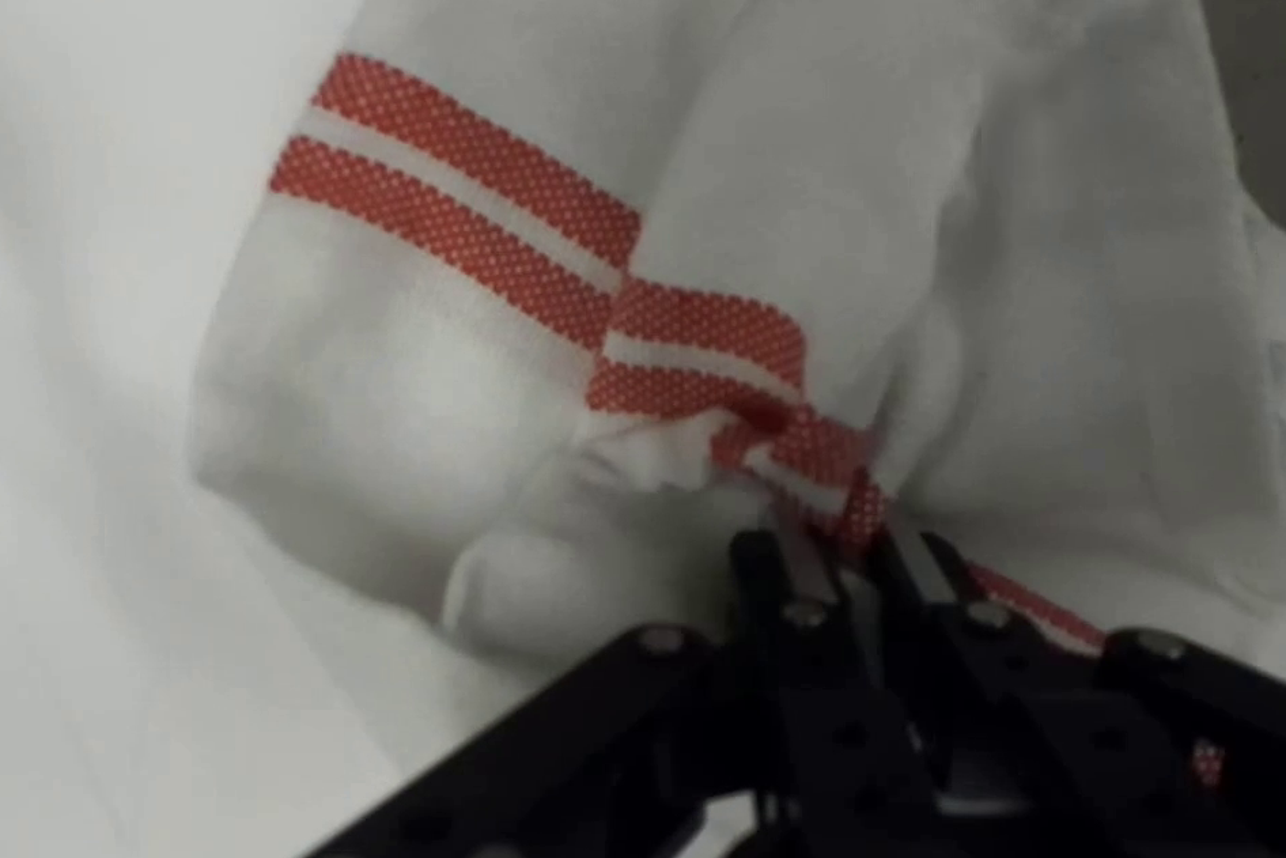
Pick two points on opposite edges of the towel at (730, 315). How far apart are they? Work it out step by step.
Actual size ≈ 16.1 cm
Opposite edges: (215, 315), (1267, 315)
Apparent size = 1267 − 215 = 1052 px
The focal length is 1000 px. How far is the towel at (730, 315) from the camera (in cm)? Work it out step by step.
Depth = focal length × actual size / apparent size = 1000 × 16.1 / 1052 = 15.3 cm
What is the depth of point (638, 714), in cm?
10.6
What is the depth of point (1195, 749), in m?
0.114
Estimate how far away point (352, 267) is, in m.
0.150
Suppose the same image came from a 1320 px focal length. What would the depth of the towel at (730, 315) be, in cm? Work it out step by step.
Depth = focal length × actual size / apparent size = 1320 × 16.1 / 1052 = 20.2 cm
